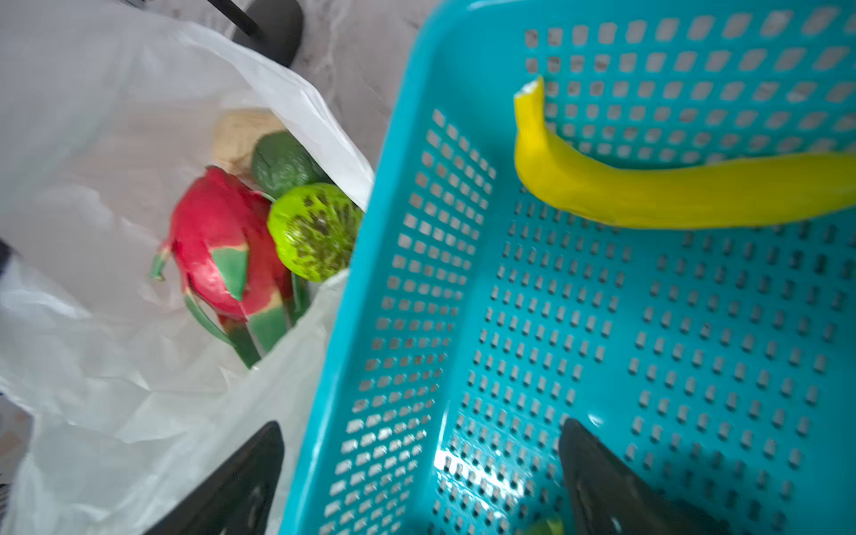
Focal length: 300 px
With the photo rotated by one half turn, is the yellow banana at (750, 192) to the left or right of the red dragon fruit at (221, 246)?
left
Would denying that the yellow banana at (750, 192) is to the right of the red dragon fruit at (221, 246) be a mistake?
yes
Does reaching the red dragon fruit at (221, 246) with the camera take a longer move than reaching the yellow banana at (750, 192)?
yes
